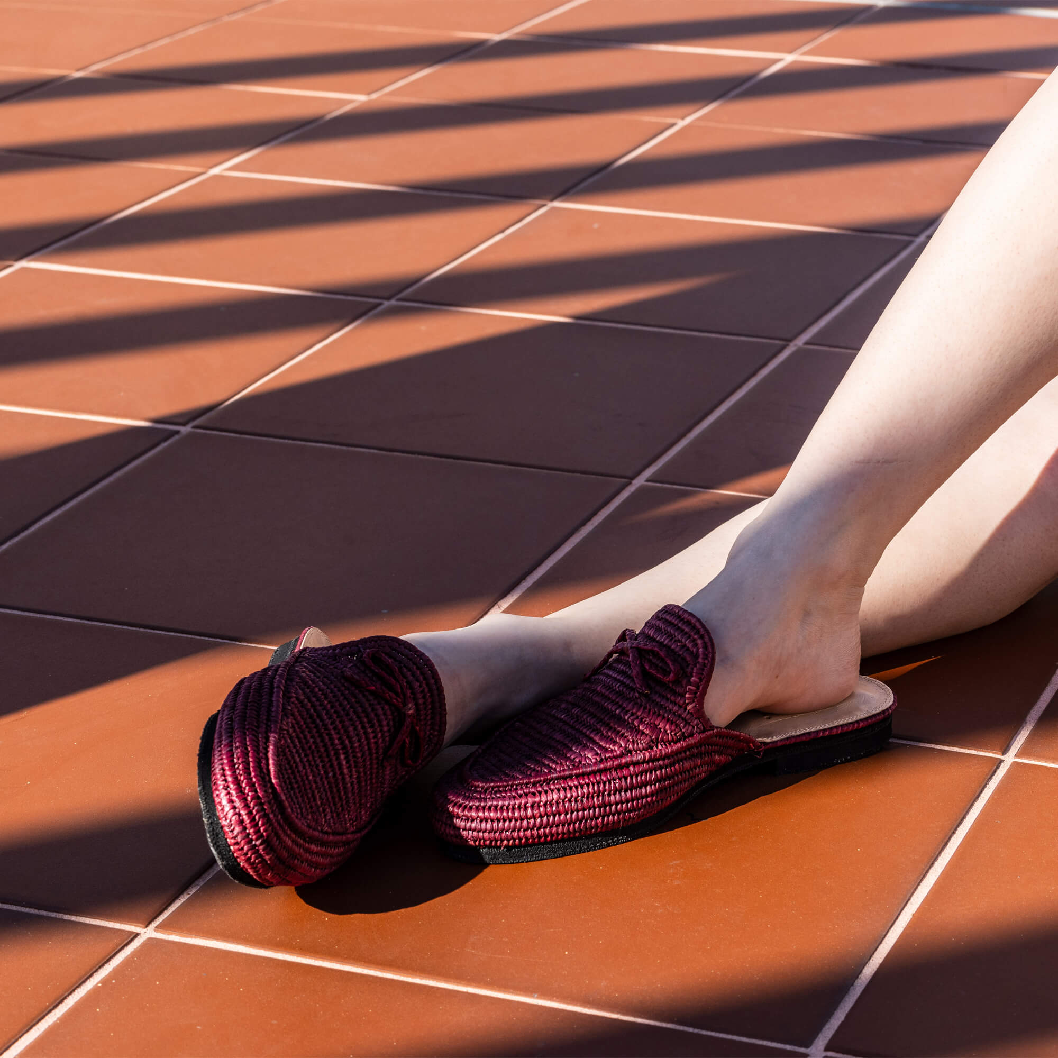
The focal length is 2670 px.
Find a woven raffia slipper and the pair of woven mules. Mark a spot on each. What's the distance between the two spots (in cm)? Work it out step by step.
Woven raffia slipper: pixel (631, 752), depth ~ 140.2 cm
Pair of woven mules: pixel (516, 781), depth ~ 139.6 cm
Offset across the image ~ 6.2 cm
Depth offset = 140.2 - 139.6 = 0.6 cm
Distance = sqrt(offset across the image**2 + depth offset**2) = sqrt(6.2**2 + 0.6**2) = 6.2 cm
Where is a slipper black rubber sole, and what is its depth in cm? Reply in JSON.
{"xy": [745, 763], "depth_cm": 146.0}
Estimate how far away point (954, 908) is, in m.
1.35
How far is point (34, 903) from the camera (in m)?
1.37
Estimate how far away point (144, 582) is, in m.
1.70
